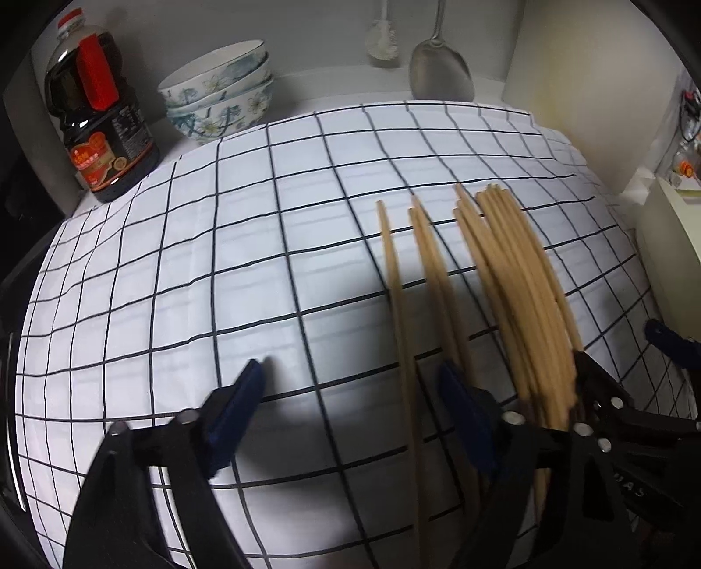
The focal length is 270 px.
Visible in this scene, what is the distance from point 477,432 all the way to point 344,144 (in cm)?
22.3

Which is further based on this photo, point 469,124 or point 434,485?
point 469,124

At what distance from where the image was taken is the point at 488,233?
16.1 centimetres

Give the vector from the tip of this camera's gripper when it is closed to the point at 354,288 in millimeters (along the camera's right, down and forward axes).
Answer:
(2, -37, 13)

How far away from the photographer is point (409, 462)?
0.327 feet

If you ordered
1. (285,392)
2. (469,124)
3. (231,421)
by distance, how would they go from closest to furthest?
(231,421), (285,392), (469,124)

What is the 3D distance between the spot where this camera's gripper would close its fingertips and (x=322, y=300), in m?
0.035

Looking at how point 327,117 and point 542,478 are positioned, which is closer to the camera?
point 542,478

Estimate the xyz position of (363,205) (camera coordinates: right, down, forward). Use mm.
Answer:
(9, -59, 176)

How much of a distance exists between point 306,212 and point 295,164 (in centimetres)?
5.7

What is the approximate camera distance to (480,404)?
77 millimetres

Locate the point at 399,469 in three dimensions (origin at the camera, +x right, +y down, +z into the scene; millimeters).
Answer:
(21, 78, 98)

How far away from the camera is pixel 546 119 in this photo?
278 mm

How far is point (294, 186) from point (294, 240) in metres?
0.054

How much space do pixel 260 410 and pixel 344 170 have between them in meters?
0.175

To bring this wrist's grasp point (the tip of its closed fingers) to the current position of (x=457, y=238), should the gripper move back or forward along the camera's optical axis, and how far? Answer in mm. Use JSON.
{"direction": "forward", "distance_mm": 31}

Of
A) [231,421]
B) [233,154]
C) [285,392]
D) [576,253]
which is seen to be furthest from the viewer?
[233,154]

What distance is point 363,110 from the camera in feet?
0.717

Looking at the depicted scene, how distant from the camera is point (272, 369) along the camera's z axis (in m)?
0.121

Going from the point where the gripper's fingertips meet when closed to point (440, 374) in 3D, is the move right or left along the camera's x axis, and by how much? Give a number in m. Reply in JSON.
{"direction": "right", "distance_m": 0.040}

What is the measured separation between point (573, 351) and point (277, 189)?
23.1cm

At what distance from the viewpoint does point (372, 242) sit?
0.160 meters

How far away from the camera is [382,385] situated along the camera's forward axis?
0.118 m

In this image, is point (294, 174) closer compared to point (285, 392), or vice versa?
point (285, 392)

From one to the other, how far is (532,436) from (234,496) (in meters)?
0.122

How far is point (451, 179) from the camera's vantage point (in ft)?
0.634

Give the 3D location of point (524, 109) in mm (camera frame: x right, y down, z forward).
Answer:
(300, -315, 307)
